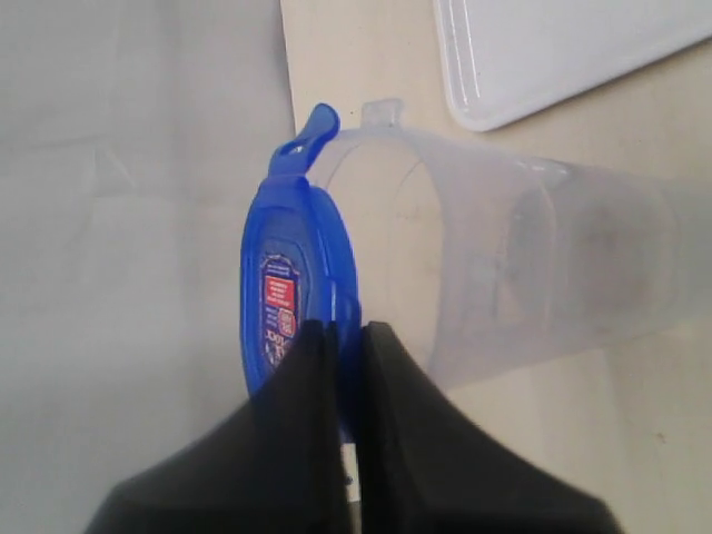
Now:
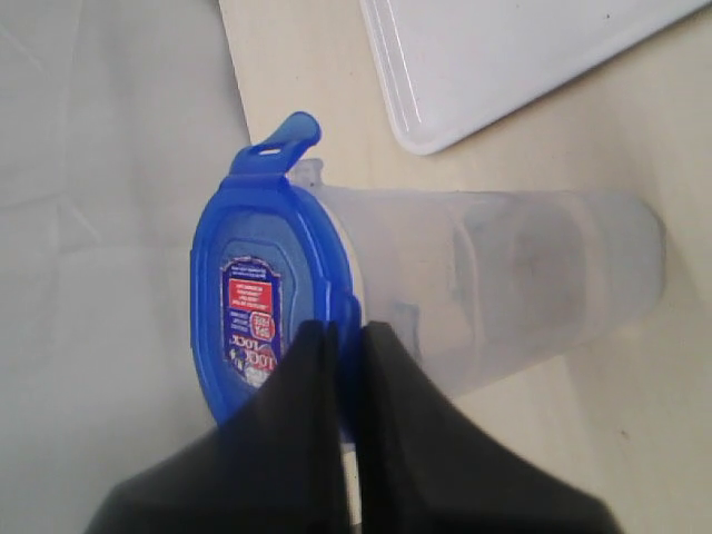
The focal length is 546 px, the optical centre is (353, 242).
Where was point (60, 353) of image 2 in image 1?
[87, 294]
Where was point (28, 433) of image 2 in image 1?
[48, 369]
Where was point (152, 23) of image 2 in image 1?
out of view
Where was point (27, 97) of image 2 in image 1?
[78, 36]
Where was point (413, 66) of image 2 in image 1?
[478, 38]
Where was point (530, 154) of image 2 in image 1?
[595, 138]
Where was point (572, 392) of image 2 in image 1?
[610, 388]
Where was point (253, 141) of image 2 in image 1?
[295, 107]
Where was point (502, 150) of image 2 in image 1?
[565, 133]
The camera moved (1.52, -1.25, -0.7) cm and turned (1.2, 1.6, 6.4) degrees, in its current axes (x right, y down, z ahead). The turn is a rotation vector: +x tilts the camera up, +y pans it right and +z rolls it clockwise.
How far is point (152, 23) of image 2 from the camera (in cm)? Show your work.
Same point in image 1: out of view, so can't triangulate
Depth by eye ≈ 53.7 cm
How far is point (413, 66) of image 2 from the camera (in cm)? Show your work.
Same point in image 1: (478, 38)
Lens distortion: small
With the camera's turn undone = (478, 38) rotated by (-1.2, -1.6, -6.4) degrees = (439, 40)
Parallax in x = 439 - 413 = 26 px
Pixels from centre = 439 - 353 = 86 px
Depth = (focal length * move right - pixels from centre * move ahead) / parallax = (546 * 1.52 - 86 * (-0.7)) / 26 = (829.92 - (-60.2)) / 26 = 890.12 / 26 = 34.2 cm
